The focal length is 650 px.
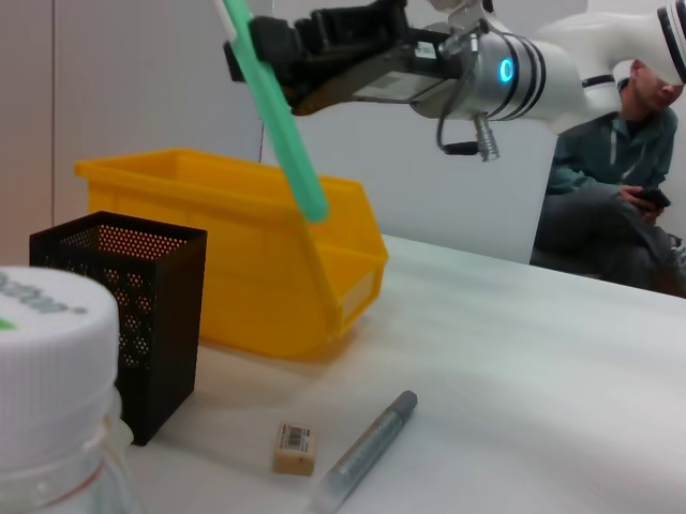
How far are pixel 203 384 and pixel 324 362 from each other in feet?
0.324

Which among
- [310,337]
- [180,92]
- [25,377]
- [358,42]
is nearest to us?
[25,377]

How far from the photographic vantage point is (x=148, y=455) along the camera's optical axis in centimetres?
36.0

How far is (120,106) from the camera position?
653 mm

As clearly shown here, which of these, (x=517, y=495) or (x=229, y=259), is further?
(x=229, y=259)

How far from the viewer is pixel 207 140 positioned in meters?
0.821

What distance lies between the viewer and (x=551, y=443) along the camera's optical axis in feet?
1.409

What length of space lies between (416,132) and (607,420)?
0.525 meters

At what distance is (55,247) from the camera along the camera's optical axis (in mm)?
343

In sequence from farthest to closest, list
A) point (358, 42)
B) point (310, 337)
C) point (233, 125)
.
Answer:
point (233, 125)
point (310, 337)
point (358, 42)

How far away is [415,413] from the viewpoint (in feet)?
1.448

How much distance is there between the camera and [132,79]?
0.660 meters

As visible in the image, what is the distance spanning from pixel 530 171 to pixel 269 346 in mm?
524

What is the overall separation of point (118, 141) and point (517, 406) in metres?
0.456

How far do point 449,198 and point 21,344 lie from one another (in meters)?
0.857

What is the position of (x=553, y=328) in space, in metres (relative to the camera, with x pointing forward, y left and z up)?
(0.636, -0.211, -0.066)

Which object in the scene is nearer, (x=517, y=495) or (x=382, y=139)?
(x=517, y=495)

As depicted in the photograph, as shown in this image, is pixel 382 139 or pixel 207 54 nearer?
pixel 207 54

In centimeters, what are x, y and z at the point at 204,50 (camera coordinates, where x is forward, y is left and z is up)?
(77.1, 15.4, 24.6)

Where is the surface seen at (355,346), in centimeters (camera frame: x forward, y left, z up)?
(53.3, -1.6, -7.1)

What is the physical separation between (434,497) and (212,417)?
142 mm

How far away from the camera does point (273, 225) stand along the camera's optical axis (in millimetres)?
452

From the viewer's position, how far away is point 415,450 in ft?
1.311
